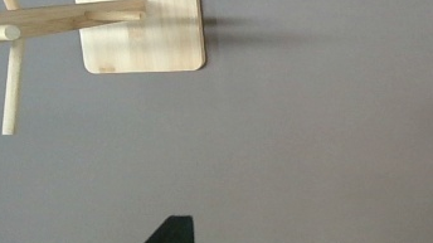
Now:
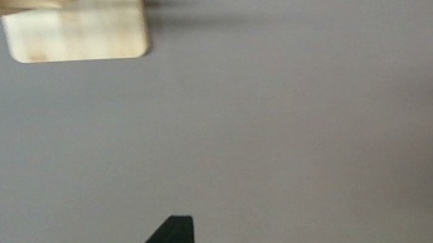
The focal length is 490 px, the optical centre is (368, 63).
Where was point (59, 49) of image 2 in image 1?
[126, 61]
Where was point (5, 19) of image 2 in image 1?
[81, 32]
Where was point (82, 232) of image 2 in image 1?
[134, 234]
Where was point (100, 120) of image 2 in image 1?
[157, 128]
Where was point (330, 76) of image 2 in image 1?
[370, 92]
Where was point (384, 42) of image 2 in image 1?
[422, 61]
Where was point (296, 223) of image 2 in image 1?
[334, 234]
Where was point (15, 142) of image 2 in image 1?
[81, 147]
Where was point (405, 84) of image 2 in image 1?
out of view
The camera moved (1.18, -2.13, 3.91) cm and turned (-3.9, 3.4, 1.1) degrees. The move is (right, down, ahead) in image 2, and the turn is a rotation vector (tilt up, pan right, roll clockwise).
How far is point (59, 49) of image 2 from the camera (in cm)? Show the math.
In image 1: (126, 61)
Lens distortion: small
With the camera's turn undone = (126, 61) rotated by (3.9, -3.4, -1.1) degrees = (88, 32)
Parallax in x = 88 - 59 = 29 px
Pixels from centre = 88 - 368 = -280 px
Depth = (focal length × move right - pixels from centre × move ahead) / parallax = (490 × 1.18 - (-280) × 3.91) / 29 = (578.2 - (-1094.8)) / 29 = 1673 / 29 = 57.7 cm
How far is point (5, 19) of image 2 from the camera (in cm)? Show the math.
In image 1: (81, 32)
Lens distortion: too large to triangulate
Depth ≈ 56.3 cm
